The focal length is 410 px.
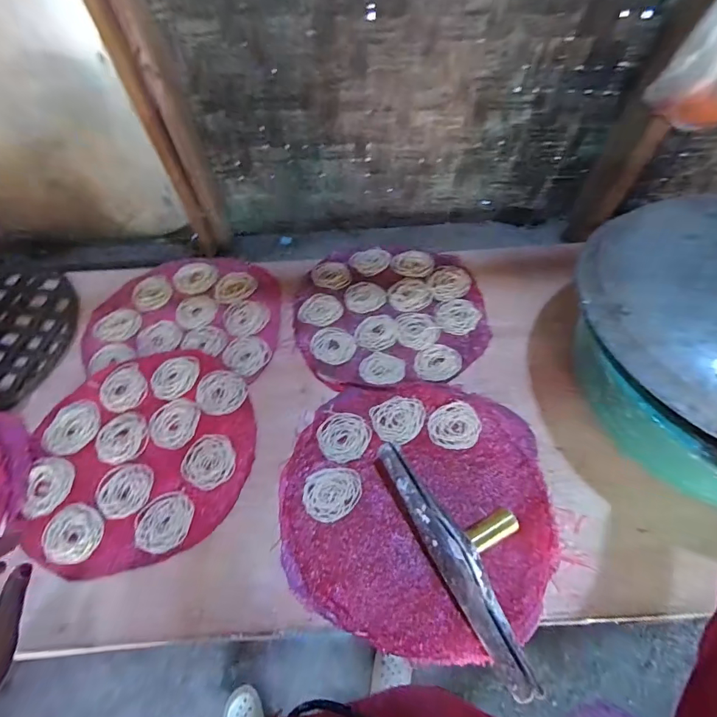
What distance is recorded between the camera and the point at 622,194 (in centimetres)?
87.1

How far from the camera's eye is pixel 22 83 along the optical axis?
0.776m

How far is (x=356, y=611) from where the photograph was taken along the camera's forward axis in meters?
0.527

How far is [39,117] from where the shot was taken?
2.657 ft

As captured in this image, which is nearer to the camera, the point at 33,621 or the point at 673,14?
the point at 33,621

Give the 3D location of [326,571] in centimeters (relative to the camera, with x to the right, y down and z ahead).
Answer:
(-4.3, 28.4, 55.1)

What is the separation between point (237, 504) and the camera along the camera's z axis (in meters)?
0.612

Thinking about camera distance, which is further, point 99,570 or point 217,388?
point 217,388

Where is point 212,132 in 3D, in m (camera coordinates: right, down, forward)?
(-0.289, -0.449, 0.822)

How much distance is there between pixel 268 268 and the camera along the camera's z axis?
85.6 centimetres

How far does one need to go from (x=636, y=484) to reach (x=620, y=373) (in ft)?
0.710

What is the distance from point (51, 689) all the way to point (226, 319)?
1.387m

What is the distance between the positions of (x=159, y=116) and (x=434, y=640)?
0.890m

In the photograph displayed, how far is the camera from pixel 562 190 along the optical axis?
956 mm

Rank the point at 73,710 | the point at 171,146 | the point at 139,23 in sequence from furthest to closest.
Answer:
1. the point at 73,710
2. the point at 171,146
3. the point at 139,23

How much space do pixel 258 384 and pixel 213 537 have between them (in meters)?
0.245

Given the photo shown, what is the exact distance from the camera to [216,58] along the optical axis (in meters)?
0.708

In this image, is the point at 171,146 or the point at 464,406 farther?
the point at 171,146

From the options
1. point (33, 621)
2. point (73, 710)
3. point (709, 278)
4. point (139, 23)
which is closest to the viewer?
point (709, 278)

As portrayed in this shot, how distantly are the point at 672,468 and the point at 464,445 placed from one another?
26.0cm

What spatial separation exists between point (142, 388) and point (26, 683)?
4.222ft

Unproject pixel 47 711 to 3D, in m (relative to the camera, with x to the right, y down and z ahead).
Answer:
(-0.946, 1.076, 1.261)

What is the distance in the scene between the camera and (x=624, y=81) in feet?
2.472
